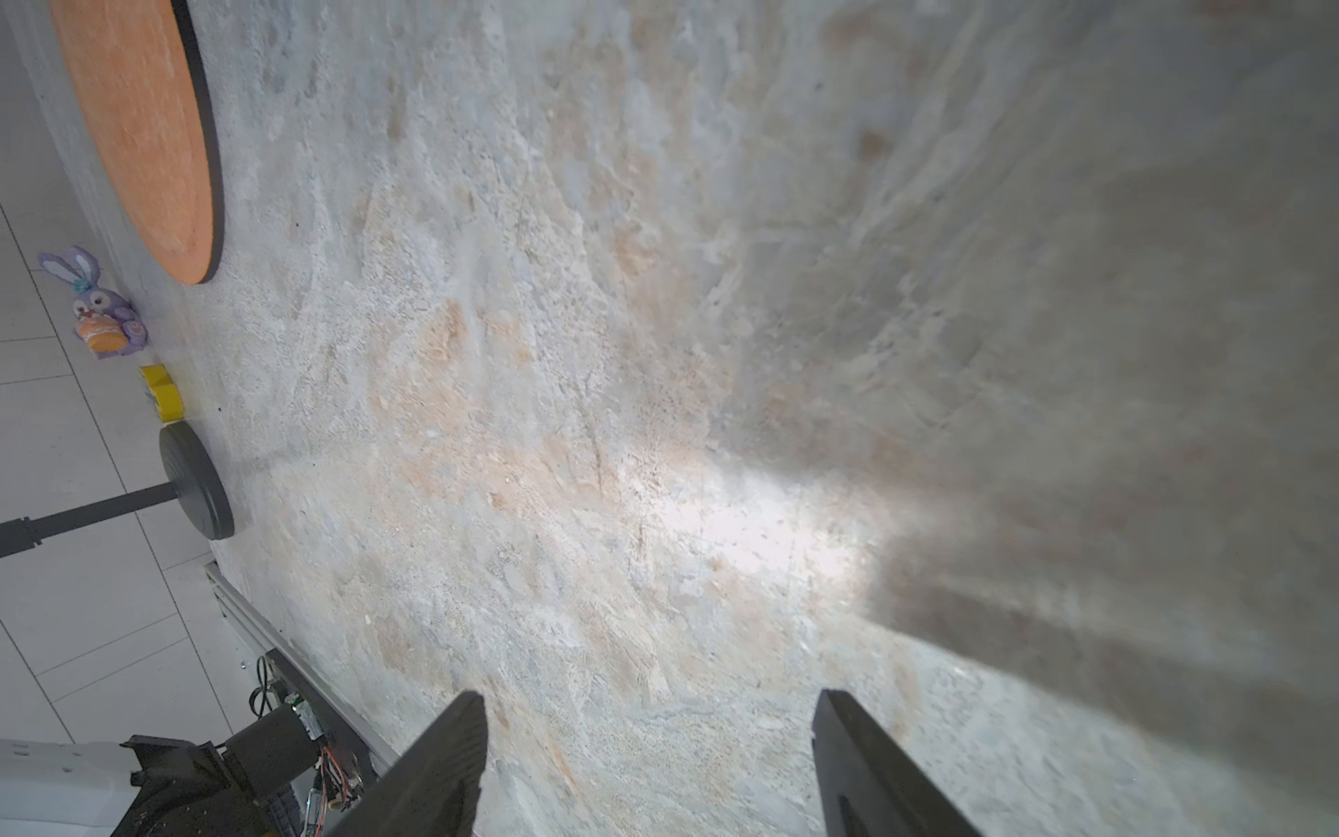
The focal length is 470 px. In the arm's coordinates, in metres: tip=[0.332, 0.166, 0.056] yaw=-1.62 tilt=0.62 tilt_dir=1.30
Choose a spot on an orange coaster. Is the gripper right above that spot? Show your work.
Orange coaster: at (127, 42)
Going straight down, the gripper lands at: (745, 589)
Offset right in the image ≈ -0.355 m
Offset up in the image ≈ 0.180 m
Image right, in the arm's axes = (cos(yaw), sin(yaw)) = (cos(-1.62), sin(-1.62)) = (-0.049, -0.999)
Image up, in the arm's axes = (-sin(yaw), cos(yaw)) = (0.999, -0.049)
Move = offset right × image right + offset up × image up = -0.355 × (-0.049, -0.999) + 0.180 × (0.999, -0.049) = (0.197, 0.346) m
Target = tip + move = (0.332, 0.166) + (0.197, 0.346) = (0.529, 0.512) m
Length of the move = √(0.197² + 0.346²) = 0.398 m
Lined up (within 0.02 m)? 0.398 ≥ 0.02, so no
